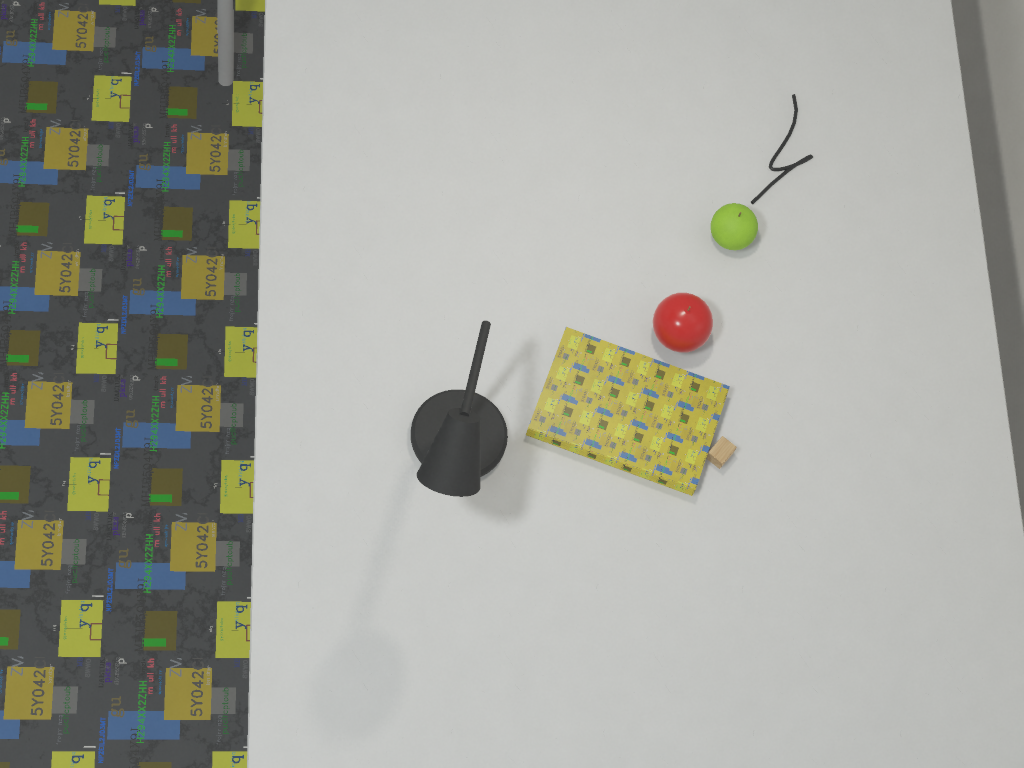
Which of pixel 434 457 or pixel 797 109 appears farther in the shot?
pixel 797 109

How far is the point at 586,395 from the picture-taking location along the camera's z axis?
2872 mm

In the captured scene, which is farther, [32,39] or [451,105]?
[32,39]

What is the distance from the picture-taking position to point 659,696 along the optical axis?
107.59 inches

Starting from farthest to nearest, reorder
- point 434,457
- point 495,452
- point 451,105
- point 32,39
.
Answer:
point 32,39 → point 451,105 → point 495,452 → point 434,457

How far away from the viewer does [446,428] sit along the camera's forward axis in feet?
8.33

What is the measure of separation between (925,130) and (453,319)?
0.79 meters

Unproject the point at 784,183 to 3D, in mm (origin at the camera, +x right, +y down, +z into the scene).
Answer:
(398, -293, 3078)

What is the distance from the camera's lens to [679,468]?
284.3 centimetres

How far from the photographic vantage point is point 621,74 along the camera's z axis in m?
3.12

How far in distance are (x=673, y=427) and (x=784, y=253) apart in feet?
1.12

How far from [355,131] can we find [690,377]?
1.977 ft

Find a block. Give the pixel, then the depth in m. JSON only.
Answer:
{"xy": [721, 452], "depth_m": 2.865}

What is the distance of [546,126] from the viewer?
307.0 centimetres

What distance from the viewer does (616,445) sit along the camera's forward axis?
2846 millimetres

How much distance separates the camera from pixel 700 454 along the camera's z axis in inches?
112.42

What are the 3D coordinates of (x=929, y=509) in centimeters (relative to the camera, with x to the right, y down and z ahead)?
(57.3, 17.2, 288.9)

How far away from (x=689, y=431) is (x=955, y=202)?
577mm
